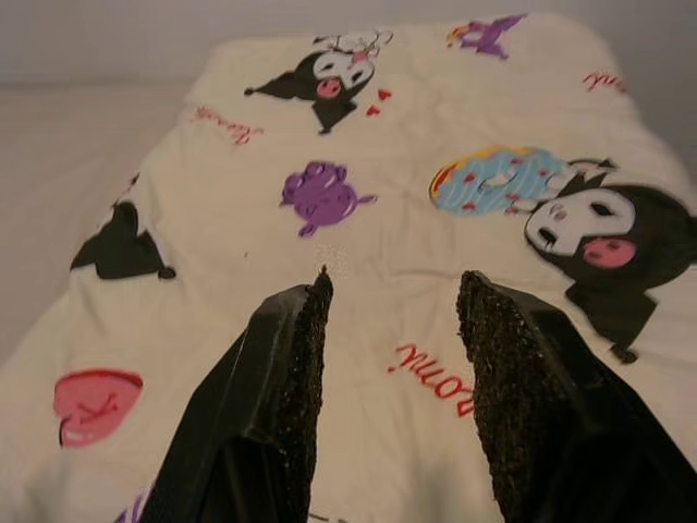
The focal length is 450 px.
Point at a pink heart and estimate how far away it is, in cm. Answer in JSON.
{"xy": [93, 400], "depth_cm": 35.5}
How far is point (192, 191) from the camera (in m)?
0.535
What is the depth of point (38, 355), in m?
0.396
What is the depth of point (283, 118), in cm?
64.3
